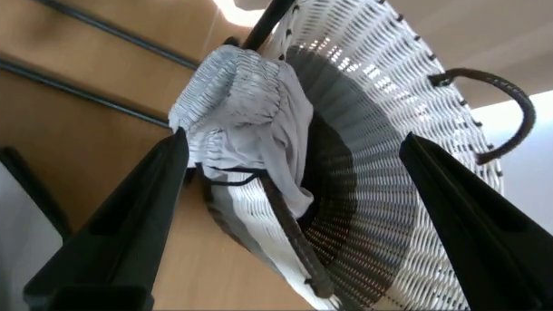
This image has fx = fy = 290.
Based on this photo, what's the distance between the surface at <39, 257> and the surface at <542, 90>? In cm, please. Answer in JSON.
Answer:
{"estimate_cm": 112.7}
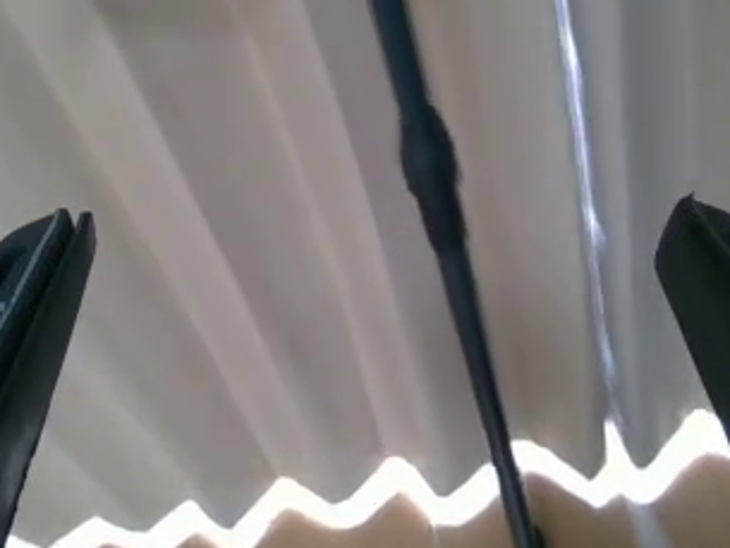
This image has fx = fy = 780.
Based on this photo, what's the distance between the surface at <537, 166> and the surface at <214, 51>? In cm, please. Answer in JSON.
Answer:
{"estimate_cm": 33.3}
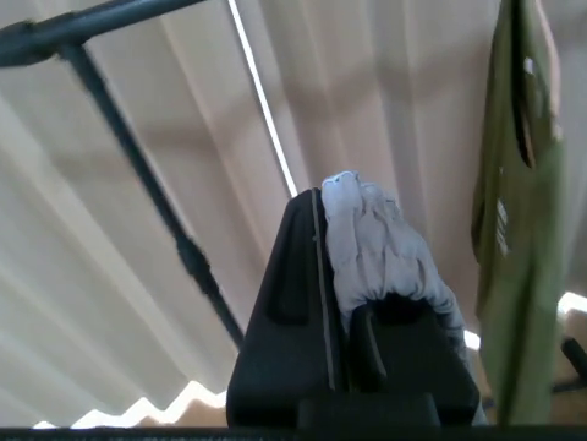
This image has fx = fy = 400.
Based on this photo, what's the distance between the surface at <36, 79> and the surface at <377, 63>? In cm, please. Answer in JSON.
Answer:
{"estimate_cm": 52.4}
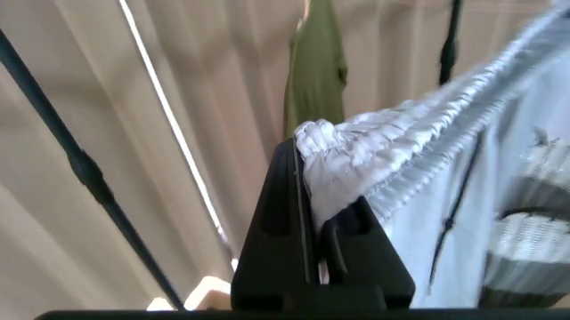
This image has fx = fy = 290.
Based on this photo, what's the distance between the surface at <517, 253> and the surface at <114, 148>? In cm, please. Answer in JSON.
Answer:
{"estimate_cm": 103.3}
